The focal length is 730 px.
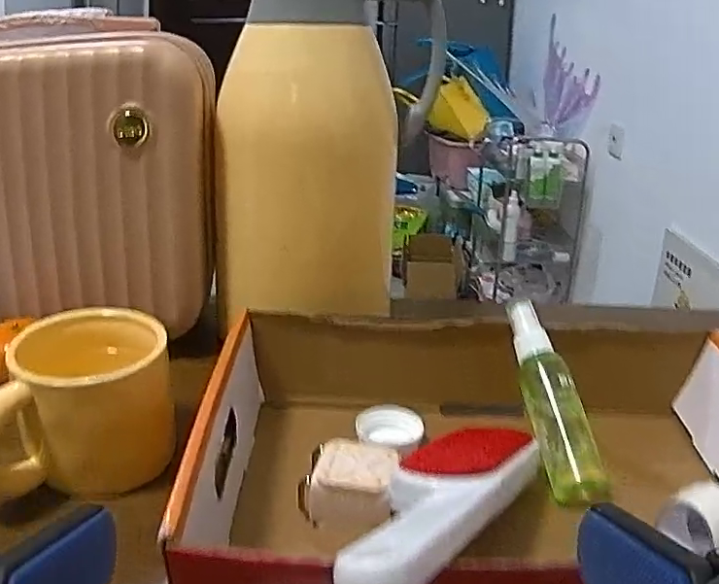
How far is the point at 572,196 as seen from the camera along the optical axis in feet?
6.852

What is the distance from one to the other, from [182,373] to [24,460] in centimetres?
16.2

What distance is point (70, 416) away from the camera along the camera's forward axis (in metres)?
0.359

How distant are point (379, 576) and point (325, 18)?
39.0 cm

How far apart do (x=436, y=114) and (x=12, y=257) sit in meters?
2.430

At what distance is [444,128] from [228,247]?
2.349 metres

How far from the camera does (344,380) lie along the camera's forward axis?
0.480 meters

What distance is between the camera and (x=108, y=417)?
368 millimetres

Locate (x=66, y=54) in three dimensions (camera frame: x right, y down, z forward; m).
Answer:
(-0.199, -0.164, 0.450)

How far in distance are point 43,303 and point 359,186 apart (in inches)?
9.93

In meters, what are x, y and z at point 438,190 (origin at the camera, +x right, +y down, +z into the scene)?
(0.316, -0.405, 2.880)

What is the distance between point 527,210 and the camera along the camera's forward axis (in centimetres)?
211.2

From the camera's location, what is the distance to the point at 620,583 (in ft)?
0.384

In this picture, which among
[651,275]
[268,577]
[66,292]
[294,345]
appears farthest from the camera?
[651,275]

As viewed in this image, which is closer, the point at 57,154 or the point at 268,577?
the point at 268,577

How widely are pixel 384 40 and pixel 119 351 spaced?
2.726m

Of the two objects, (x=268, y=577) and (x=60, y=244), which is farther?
(x=60, y=244)

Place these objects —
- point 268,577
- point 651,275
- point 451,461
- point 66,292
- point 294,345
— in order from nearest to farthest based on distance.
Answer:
point 268,577, point 451,461, point 294,345, point 66,292, point 651,275

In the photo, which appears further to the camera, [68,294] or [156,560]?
[68,294]

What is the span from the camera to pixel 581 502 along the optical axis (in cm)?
38.4

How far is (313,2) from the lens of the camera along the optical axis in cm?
47.9

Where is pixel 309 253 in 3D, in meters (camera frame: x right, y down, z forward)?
(-0.036, -0.028, 0.522)

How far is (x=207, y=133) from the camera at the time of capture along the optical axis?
1.684ft
